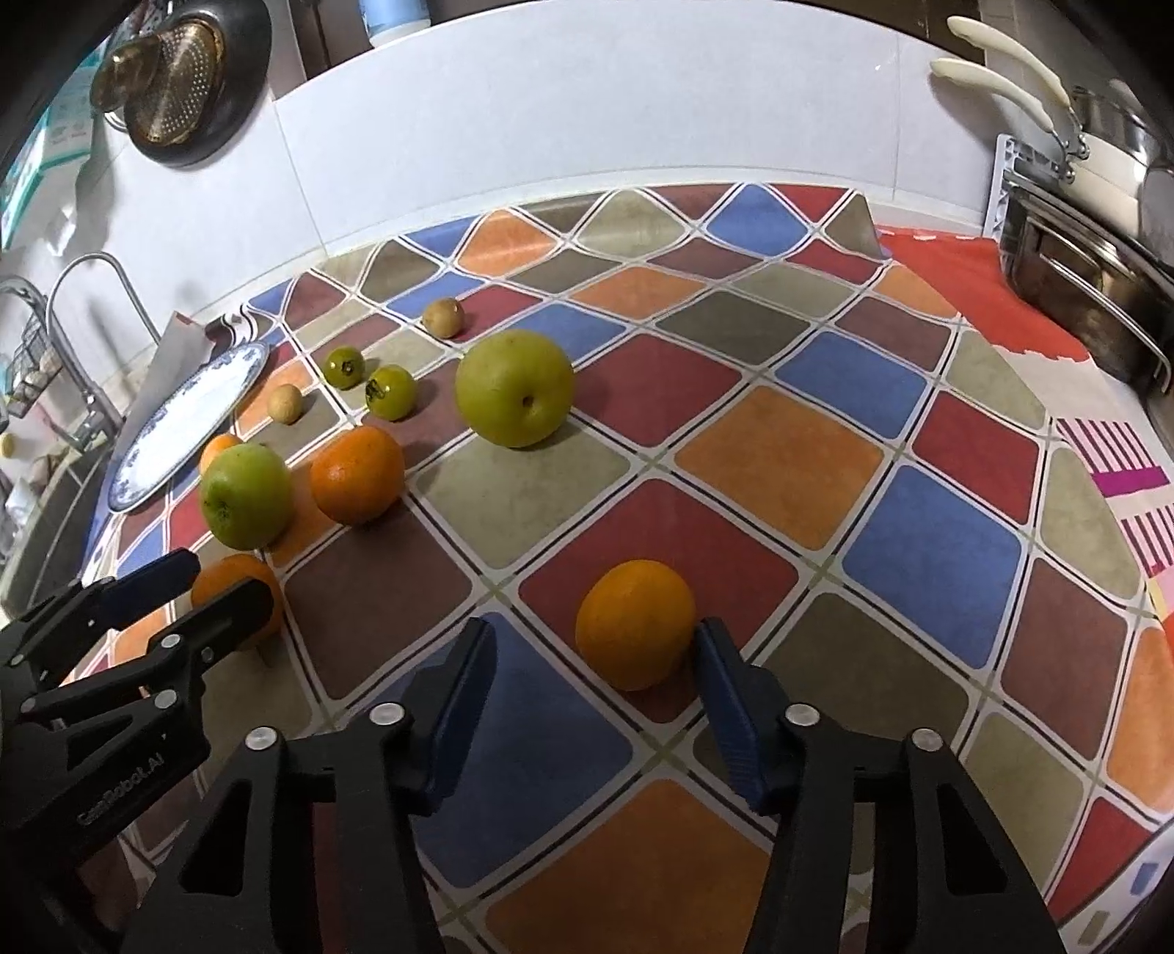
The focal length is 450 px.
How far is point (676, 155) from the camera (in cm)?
30.4
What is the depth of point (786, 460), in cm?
16.6
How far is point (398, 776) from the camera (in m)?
0.06
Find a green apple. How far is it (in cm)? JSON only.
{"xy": [515, 379], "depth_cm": 15.8}
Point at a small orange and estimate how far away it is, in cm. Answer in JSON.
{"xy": [633, 624], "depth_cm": 10.8}
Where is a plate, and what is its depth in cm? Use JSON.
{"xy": [218, 389], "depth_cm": 31.1}
